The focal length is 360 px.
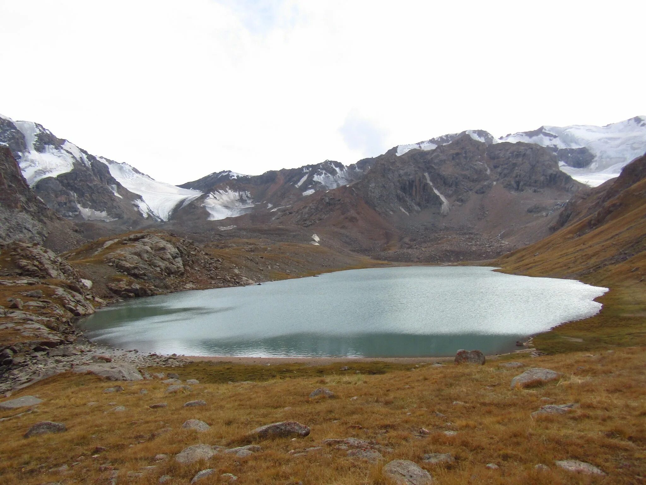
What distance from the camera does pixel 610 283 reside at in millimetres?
70938

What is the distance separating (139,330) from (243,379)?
39.0 m

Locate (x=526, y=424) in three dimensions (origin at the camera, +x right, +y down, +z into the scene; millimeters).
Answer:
(7071, 6327, 12461)

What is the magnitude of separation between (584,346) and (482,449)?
34818 mm

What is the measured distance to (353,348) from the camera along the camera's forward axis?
4719cm

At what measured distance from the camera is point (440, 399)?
17.8 metres

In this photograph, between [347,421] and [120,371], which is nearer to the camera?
[347,421]

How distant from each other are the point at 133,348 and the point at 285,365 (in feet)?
84.7

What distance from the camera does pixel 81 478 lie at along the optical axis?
11.3 meters

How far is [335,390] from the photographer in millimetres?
21609

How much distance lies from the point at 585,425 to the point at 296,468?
32.0 feet

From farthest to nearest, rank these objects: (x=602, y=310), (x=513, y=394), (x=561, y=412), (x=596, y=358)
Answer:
(x=602, y=310), (x=596, y=358), (x=513, y=394), (x=561, y=412)

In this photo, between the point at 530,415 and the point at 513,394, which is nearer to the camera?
the point at 530,415

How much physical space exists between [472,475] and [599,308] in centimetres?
5955

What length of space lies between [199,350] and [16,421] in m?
31.7

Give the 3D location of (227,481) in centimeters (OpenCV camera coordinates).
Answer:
(-265, 660, 993)

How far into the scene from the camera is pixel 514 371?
22.6 metres

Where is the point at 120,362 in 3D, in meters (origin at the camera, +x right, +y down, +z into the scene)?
(-21.38, 12.67, 37.97)

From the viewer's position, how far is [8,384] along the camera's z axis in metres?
31.9

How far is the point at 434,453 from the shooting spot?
10.9 metres

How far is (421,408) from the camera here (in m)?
16.7

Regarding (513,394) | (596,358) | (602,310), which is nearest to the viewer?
(513,394)

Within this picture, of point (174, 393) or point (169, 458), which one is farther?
point (174, 393)
